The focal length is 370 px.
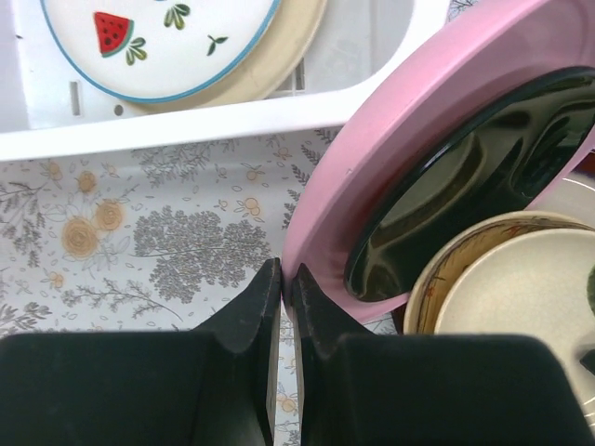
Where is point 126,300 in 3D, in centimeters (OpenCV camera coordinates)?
(-15.8, 7.2, 35.0)

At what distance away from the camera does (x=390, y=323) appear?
0.990 feet

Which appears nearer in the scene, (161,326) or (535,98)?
(535,98)

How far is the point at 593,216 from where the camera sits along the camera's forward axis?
258 mm

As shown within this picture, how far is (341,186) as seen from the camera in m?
0.106

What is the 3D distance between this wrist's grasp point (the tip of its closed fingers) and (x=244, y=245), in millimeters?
175

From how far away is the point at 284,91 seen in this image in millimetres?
267

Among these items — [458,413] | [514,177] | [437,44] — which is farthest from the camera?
[514,177]

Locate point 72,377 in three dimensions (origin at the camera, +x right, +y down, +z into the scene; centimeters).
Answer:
(-1.9, 1.3, 3.1)

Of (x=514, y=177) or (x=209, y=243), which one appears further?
(x=209, y=243)

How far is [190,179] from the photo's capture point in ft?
1.065

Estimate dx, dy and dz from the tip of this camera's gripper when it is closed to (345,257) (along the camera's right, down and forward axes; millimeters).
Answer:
(26, -4, 13)

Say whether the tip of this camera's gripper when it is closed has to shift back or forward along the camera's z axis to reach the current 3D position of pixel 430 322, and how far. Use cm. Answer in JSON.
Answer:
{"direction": "forward", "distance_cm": 8.9}

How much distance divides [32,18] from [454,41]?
36.8 centimetres

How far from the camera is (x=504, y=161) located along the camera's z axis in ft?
0.604

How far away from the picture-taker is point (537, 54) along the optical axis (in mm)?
132

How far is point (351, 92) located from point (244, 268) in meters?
0.221

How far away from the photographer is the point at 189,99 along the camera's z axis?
0.271 metres

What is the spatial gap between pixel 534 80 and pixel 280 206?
204 mm

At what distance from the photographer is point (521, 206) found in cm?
22.3

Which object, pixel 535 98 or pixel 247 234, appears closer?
pixel 535 98

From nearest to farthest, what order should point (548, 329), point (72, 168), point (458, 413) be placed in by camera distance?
point (458, 413), point (548, 329), point (72, 168)

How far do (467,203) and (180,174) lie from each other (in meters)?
0.235

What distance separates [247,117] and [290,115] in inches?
0.64

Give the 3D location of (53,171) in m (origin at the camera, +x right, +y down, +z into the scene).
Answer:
(-0.231, -0.054, 0.352)

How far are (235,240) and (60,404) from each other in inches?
11.54

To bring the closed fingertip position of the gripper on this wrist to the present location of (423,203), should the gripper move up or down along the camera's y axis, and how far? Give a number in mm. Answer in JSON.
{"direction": "up", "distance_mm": 29}
